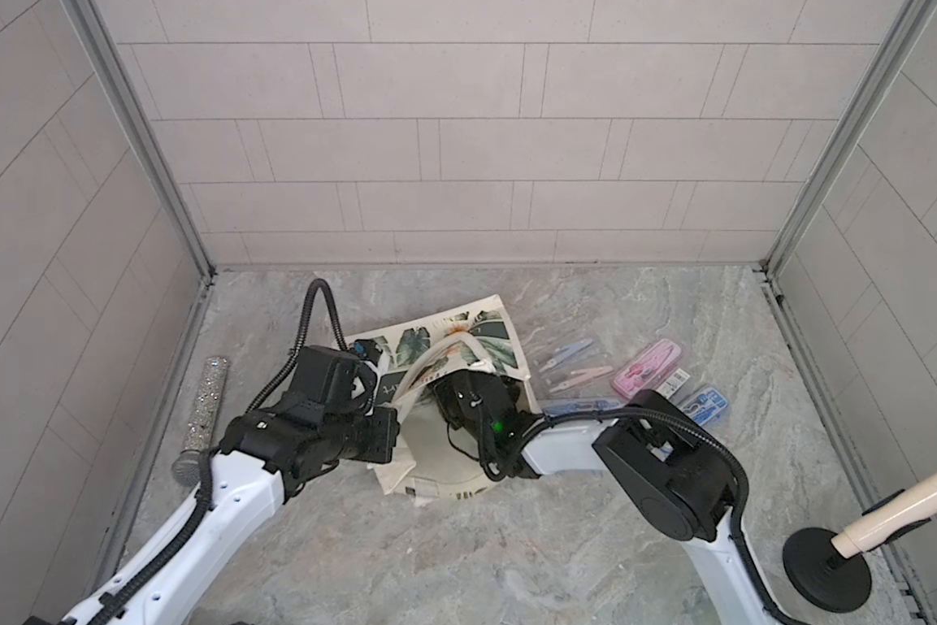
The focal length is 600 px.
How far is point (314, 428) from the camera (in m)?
0.604
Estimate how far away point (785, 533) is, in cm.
86.7
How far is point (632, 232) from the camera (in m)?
1.203
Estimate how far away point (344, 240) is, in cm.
120.7
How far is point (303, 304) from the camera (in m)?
0.629
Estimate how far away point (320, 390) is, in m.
0.603
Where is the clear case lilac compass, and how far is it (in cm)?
(559, 354), 106.5 cm
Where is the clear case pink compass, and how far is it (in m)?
(576, 377), 1.034 m
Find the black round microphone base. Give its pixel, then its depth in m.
(816, 570), 0.810 m
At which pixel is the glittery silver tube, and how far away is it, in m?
(210, 392), 0.972 m
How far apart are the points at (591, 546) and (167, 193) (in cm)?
92.6
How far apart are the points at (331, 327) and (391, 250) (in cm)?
53.5
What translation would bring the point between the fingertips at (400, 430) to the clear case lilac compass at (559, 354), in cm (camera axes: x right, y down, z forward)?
25.5, -8.5, 25.7
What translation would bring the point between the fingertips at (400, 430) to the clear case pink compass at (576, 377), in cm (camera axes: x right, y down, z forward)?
28.0, -4.8, 22.6
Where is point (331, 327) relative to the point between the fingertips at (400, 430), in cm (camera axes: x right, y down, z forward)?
-7.1, -14.0, -9.6
